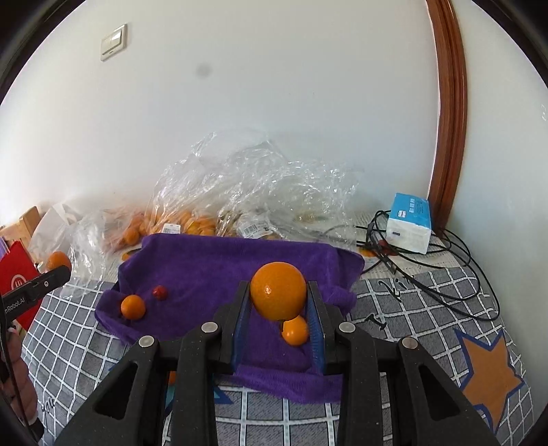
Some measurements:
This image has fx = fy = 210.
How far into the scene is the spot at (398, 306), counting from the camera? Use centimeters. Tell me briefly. Relative to the camera, the spot at (398, 306) sits at a depth of 24.3 cm.
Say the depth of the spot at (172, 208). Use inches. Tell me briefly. In camera coordinates, the spot at (172, 208) has a depth of 16.1 in.
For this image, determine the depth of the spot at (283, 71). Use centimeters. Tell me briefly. The spot at (283, 71) sits 32.5 cm from the camera.
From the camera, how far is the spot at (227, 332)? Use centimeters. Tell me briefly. In this image, the depth of the spot at (227, 332) is roughly 7.2 cm.
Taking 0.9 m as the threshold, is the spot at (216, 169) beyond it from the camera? no
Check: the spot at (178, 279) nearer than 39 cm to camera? yes
